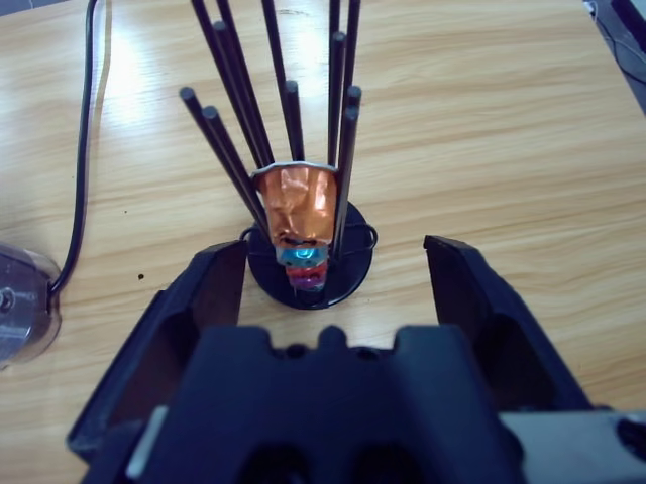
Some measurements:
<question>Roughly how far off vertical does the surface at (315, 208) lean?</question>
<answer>~57 degrees.</answer>
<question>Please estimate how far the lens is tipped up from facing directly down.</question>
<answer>~17 degrees.</answer>
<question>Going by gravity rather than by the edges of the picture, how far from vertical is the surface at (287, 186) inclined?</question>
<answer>~65 degrees.</answer>
